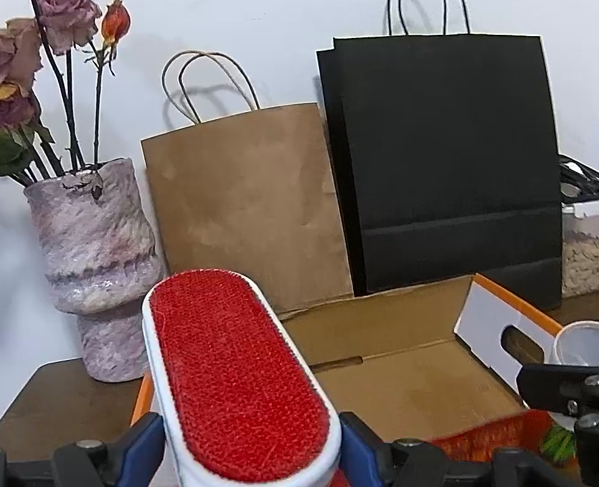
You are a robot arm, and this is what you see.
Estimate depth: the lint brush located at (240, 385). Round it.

14 centimetres

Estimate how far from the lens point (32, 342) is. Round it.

57 centimetres

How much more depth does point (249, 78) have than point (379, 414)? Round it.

16 centimetres

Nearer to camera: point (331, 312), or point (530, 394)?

point (530, 394)

